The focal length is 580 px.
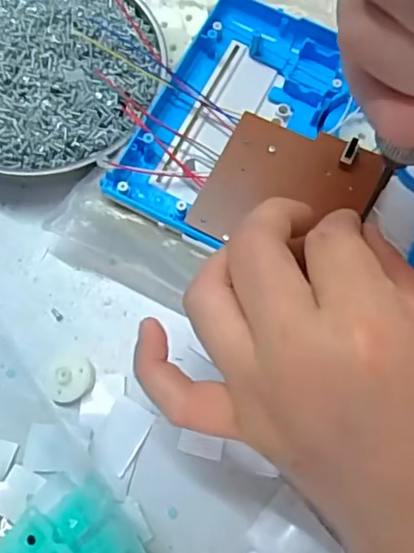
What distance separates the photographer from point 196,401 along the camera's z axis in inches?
8.35

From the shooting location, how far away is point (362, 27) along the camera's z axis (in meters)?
0.141

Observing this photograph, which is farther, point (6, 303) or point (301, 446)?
point (6, 303)

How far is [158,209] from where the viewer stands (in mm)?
261

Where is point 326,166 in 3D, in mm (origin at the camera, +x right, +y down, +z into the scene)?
(57, -52, 272)

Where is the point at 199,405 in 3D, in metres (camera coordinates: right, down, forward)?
(-0.003, 0.045, 0.212)

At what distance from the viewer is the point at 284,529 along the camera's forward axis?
26.8 cm

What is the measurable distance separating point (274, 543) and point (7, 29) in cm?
27.8

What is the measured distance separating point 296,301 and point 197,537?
136 mm

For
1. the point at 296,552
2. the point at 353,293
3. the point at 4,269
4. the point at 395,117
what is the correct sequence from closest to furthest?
the point at 395,117, the point at 353,293, the point at 296,552, the point at 4,269

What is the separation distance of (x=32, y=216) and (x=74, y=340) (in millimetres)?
69

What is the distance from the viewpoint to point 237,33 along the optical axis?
0.975 ft

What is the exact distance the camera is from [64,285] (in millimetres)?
292

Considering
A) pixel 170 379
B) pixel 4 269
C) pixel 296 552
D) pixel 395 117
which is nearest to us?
pixel 395 117

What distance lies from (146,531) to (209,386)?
0.090m

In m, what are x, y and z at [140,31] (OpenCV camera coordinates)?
(-0.037, -0.136, 0.309)

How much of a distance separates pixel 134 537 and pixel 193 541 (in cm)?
2.6

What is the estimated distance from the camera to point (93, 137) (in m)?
0.287

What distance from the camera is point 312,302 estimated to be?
18.7 cm

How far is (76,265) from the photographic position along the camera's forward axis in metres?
0.295

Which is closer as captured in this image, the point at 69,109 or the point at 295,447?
the point at 295,447

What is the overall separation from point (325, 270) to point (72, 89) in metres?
0.175
